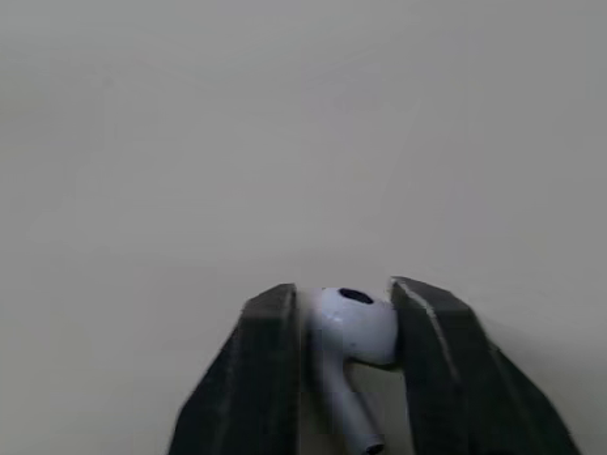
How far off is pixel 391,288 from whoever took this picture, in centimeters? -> 9.4
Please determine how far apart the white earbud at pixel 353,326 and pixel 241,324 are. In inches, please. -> 0.9
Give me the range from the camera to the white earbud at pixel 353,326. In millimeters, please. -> 87
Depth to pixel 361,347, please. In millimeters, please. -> 87
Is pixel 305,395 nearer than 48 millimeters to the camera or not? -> No
